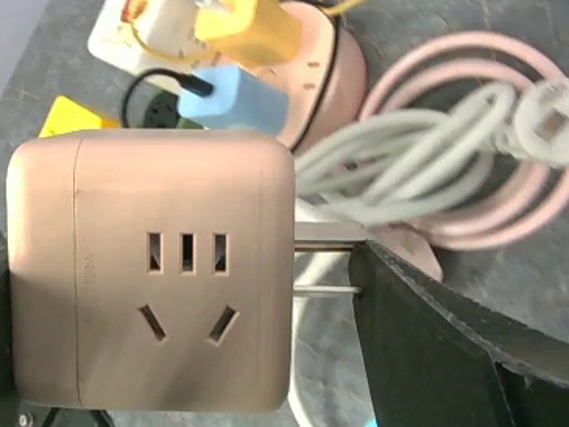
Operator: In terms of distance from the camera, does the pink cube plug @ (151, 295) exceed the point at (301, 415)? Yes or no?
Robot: no
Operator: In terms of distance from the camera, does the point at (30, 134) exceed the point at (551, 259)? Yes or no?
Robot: yes
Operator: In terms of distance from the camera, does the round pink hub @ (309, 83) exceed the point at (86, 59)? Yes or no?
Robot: no
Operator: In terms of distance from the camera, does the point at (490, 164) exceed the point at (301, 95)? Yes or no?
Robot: no
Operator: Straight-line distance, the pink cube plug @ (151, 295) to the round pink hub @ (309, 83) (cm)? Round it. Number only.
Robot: 24
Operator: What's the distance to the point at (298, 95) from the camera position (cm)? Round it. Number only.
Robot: 33
